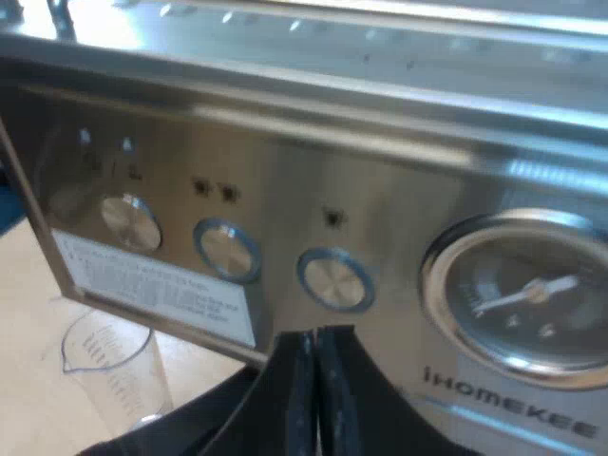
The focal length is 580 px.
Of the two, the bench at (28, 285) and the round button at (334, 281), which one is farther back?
The bench.
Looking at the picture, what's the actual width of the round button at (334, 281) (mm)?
20 mm.
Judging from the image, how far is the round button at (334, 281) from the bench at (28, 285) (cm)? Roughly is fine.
48 cm.
